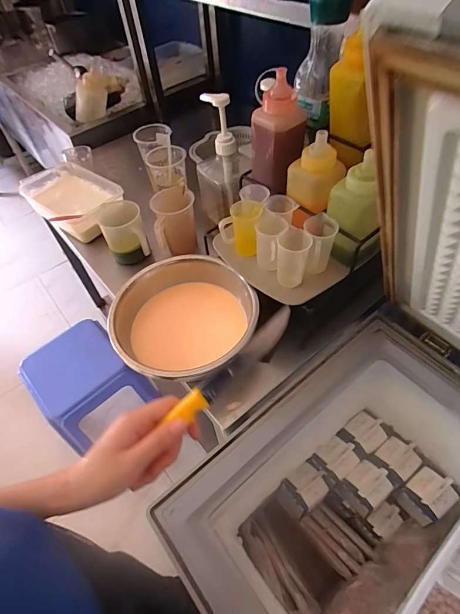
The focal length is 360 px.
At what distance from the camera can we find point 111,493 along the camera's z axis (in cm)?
30.9

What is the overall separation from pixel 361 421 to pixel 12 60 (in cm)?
218.0

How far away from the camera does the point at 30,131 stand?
1.872 m

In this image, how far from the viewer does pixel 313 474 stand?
0.712m

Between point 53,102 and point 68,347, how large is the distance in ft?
3.047

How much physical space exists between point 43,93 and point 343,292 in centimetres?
141.2

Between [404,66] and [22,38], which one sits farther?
[22,38]

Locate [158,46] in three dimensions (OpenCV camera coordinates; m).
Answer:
(-0.280, -1.023, 1.398)

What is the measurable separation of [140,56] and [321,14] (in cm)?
85.6

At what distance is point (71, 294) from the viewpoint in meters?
1.888

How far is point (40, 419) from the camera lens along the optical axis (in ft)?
4.779

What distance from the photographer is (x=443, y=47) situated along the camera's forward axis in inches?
8.03

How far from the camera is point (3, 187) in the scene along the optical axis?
7.818 feet

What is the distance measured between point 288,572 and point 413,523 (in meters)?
0.274

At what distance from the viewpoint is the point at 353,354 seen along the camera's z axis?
647 mm

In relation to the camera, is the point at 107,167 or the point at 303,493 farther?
the point at 107,167

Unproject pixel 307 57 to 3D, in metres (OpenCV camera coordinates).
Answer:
(0.125, -0.401, 0.573)

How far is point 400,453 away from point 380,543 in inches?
7.78

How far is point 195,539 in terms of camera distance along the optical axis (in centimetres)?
51.6

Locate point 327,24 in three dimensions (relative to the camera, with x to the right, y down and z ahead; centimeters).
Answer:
(14.5, -42.1, 53.2)

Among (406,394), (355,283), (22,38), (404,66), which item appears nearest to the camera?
(404,66)

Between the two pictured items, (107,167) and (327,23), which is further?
(107,167)

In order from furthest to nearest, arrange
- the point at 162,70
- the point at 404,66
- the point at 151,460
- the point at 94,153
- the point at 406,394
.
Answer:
the point at 162,70
the point at 94,153
the point at 406,394
the point at 151,460
the point at 404,66
